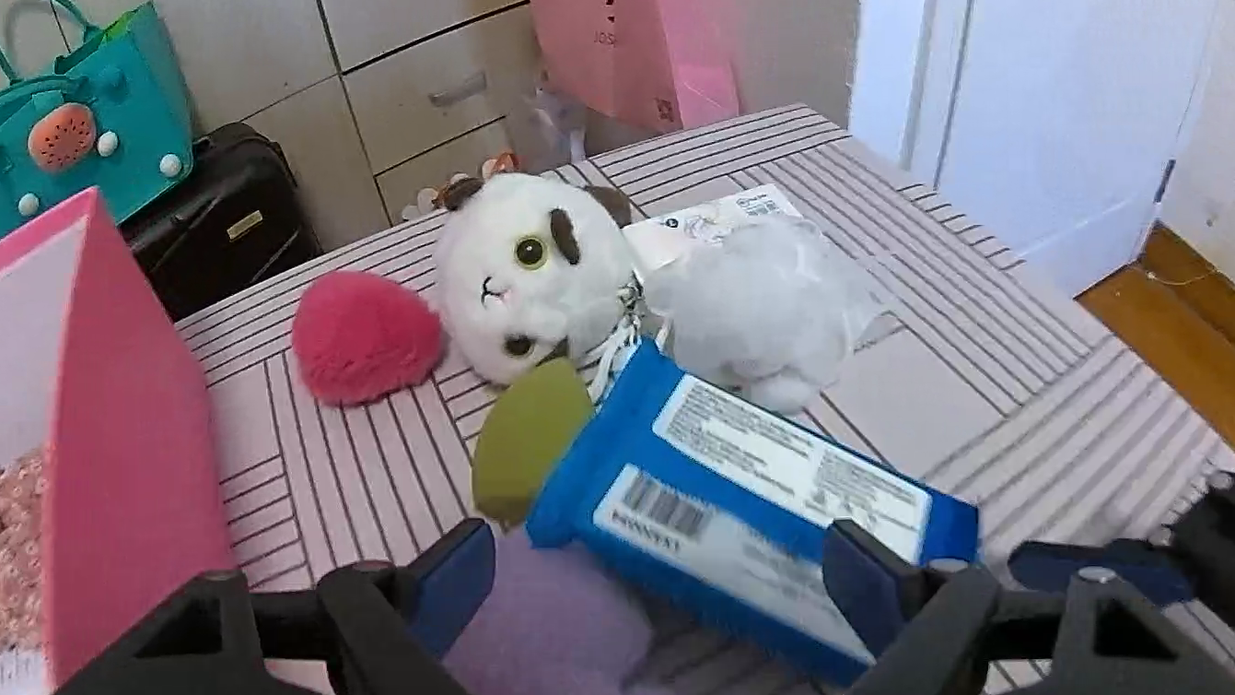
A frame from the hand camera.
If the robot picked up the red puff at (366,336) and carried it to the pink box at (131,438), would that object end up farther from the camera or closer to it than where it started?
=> closer
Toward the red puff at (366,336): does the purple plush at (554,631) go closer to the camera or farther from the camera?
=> farther
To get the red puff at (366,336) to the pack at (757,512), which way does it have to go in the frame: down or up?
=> down
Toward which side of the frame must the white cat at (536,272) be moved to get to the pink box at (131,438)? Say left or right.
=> left
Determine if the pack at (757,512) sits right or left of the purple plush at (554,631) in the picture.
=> right
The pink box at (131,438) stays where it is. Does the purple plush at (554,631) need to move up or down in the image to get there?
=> up
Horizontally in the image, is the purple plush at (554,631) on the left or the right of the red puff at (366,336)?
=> right
